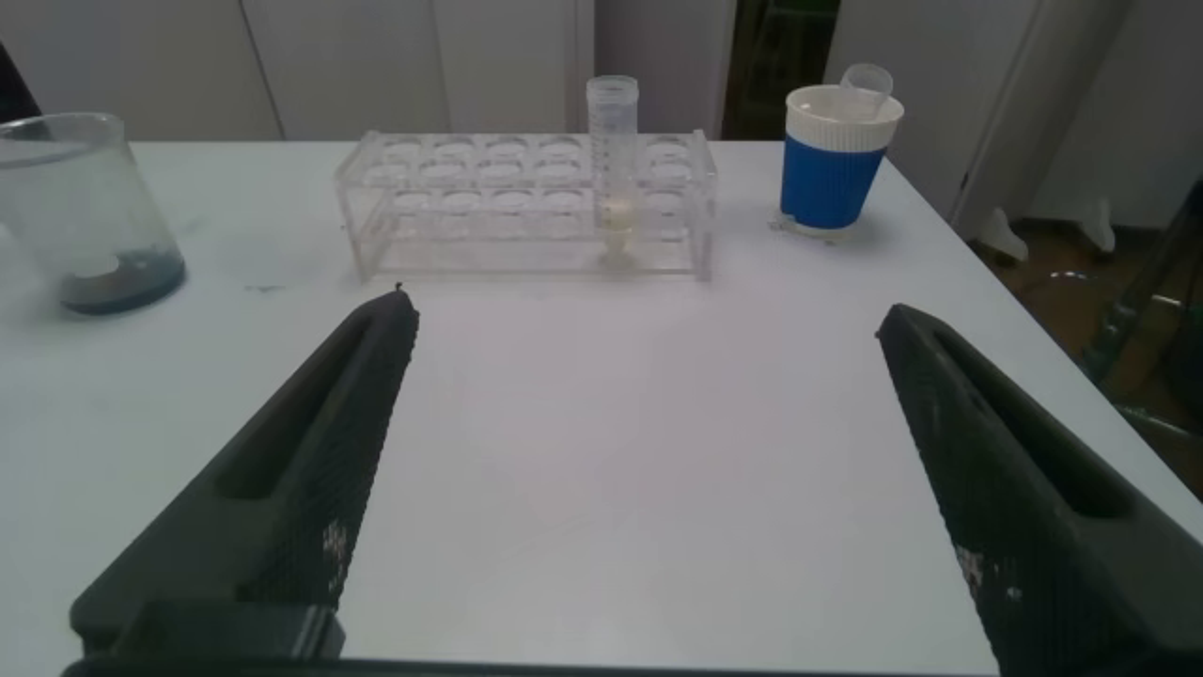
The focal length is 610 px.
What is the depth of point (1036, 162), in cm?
167.3
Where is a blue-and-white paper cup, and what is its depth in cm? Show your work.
Pixel: (833, 147)
Edges: (785, 152), (875, 171)
Span in the image = sqrt((875 - 785)^2 + (171 - 152)^2) = 92 px
Physical span: about 6.2 cm
Depth = focal length * physical span / span in the image = 610 * 6.2 / 92 = 41.1 cm
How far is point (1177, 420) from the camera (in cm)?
120.8
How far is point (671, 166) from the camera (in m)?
0.405
